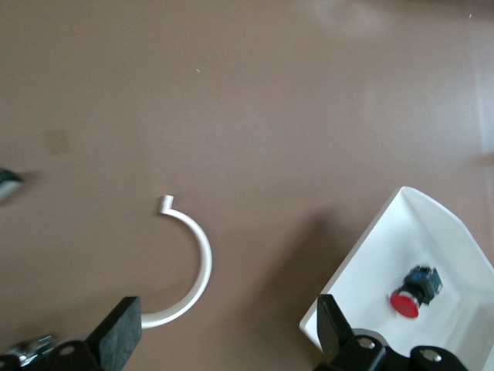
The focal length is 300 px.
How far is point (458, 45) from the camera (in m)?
0.74
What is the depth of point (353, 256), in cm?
39.0
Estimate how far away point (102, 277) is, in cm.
38.8
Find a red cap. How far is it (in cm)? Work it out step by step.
Position in the image: (404, 301)
Edge pixels: (399, 312), (412, 296)
Size in the image = sqrt((412 - 399)^2 + (312 - 296)^2) = 21 px
Actual size: about 3.1 cm
Distance from the camera = focal length * actual size / size in the image = 300 * 3.1 / 21 = 44.3 cm
